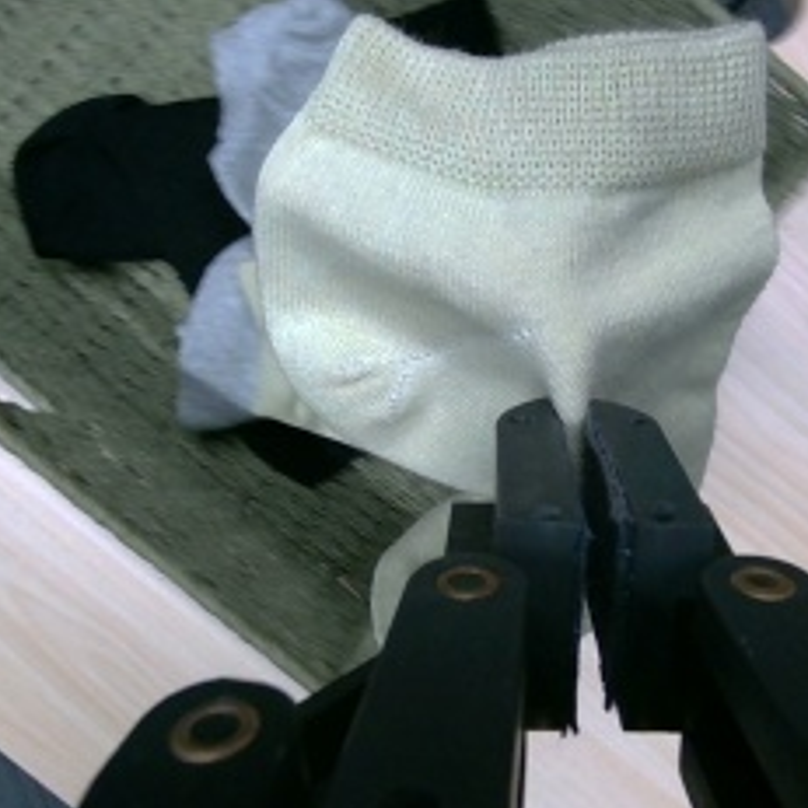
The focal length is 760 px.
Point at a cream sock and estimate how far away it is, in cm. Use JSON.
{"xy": [515, 236], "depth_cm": 10.9}
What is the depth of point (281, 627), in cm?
26.8
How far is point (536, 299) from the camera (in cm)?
11.0
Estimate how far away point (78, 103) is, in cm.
34.2
